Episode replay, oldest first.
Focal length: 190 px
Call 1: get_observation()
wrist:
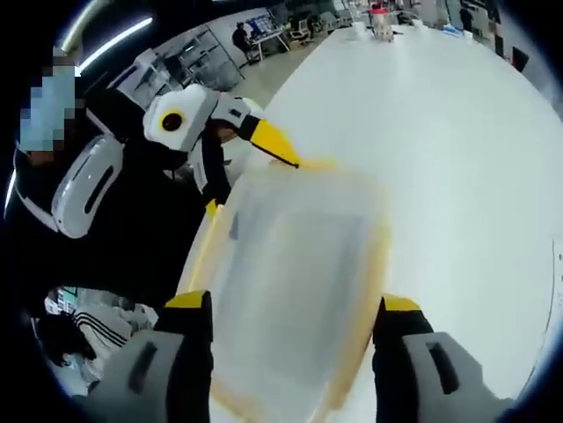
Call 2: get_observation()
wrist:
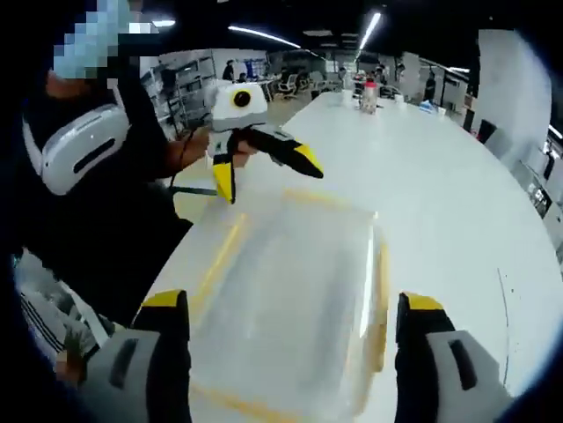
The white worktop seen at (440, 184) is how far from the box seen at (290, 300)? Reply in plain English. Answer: Straight-line distance, the box seen at (290, 300) to the white worktop seen at (440, 184): 0.419 meters.
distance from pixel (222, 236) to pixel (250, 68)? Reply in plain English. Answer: A string stretched from pixel (222, 236) to pixel (250, 68) would measure 5.923 meters.
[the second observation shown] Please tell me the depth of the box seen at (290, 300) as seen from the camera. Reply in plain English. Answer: The range from the camera to the box seen at (290, 300) is 0.197 meters.
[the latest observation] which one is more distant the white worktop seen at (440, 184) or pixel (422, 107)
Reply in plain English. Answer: For the white worktop seen at (440, 184) versus pixel (422, 107), the deeper object is pixel (422, 107).
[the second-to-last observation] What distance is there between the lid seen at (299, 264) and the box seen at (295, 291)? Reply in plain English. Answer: The direct distance between the lid seen at (299, 264) and the box seen at (295, 291) works out to 0.029 meters.
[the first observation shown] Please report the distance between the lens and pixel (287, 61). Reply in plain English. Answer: The depth of pixel (287, 61) is 3.126 meters.
